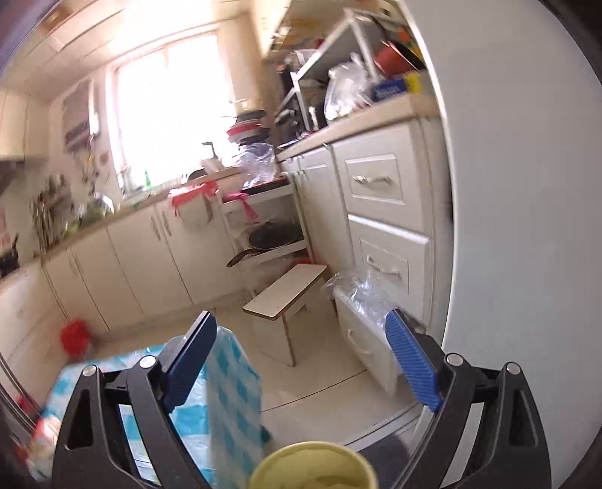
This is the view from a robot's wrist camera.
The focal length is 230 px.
Point x=179, y=100 and point x=128, y=311: which is further from the camera?
point x=179, y=100

Range to point x=173, y=216 in mm? Roughly is fine.
1118 millimetres

Estimate the distance that separates point x=128, y=311 and point x=400, y=195. Measure in mm. Roughly is fine.
1584 millimetres

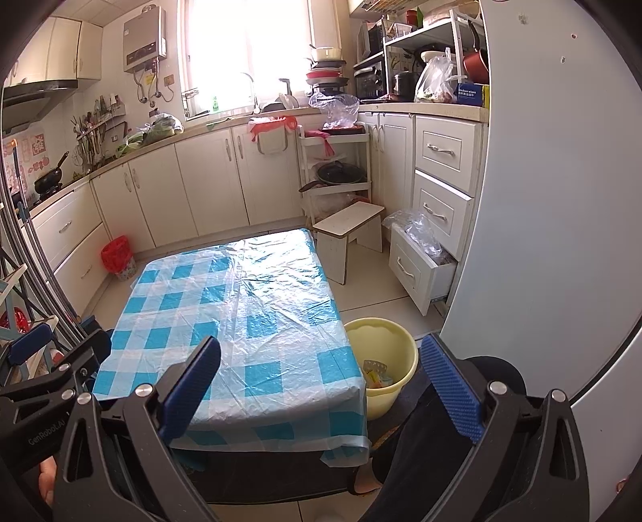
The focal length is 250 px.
Point x=532, y=298 and point x=112, y=311: which is further from the camera?
point x=112, y=311

Range to point x=244, y=448 in mm? Roughly is fine.
305 millimetres

Estimate the distance that separates point x=159, y=352 and point x=112, y=311. Measure in mm. Roughly is fine.
1180 millimetres

